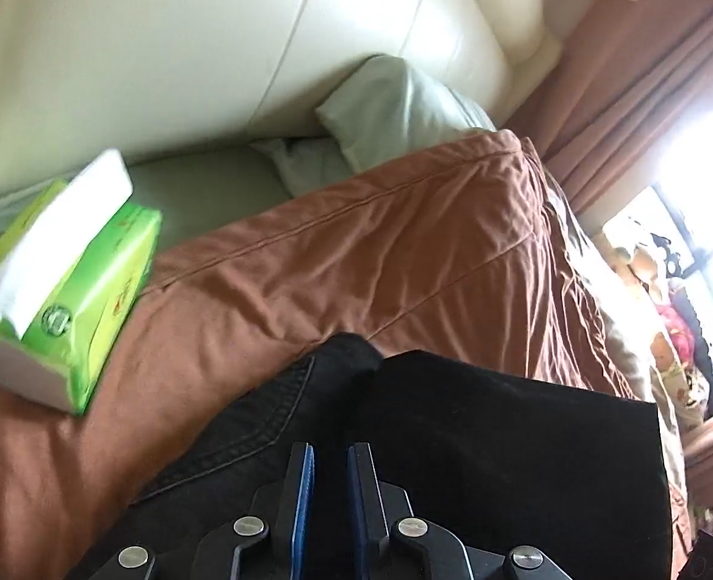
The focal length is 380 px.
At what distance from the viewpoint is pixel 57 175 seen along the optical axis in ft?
0.69

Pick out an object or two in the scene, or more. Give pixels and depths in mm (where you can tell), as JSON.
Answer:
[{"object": "green tissue box", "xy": [51, 299], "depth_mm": 128}, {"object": "cream headboard", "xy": [204, 24]}, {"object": "pale pillow", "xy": [399, 109], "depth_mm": 402}, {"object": "black pants", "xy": [478, 421]}, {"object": "brown duvet", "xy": [356, 250], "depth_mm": 362}]

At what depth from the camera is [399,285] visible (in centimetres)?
38.1

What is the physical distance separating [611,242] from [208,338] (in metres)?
1.67

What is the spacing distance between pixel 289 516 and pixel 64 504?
0.509 feet

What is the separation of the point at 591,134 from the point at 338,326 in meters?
1.48

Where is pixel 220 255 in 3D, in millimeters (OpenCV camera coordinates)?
(-107, -30, 286)

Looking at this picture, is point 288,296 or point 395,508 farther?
point 288,296

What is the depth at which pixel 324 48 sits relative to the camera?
1.070 ft

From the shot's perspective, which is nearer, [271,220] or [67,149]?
[67,149]

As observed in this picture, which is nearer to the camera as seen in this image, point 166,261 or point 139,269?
point 139,269

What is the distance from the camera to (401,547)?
64mm

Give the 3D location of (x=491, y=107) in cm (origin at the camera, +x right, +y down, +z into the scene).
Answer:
(45.9, -63.4, 111.5)

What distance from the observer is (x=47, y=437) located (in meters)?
0.14

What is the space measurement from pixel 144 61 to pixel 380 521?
0.29 meters

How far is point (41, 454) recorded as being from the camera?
13.2 cm

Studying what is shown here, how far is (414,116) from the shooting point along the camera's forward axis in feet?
1.34

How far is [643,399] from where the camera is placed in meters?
0.85
